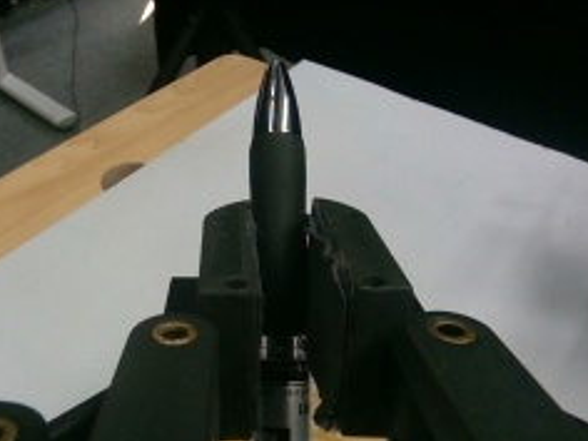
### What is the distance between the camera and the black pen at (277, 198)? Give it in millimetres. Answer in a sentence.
That's 104 millimetres.

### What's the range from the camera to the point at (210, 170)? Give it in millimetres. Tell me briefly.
Close to 435 millimetres.

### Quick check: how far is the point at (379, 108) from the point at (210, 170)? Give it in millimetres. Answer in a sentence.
That's roughly 190 millimetres.

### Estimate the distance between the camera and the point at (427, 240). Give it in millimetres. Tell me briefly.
403 millimetres or so.

